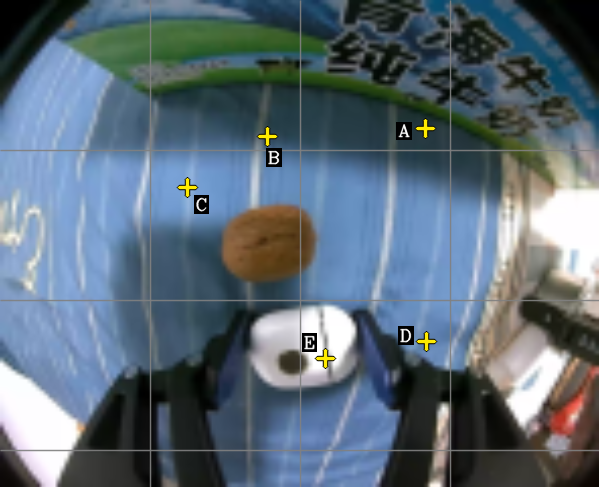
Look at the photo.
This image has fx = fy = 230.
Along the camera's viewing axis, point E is ten centimetres out.
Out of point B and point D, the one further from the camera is point D.
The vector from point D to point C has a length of seventeen centimetres.
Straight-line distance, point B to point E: eleven centimetres.
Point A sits ten centimetres from the camera.
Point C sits ten centimetres from the camera.
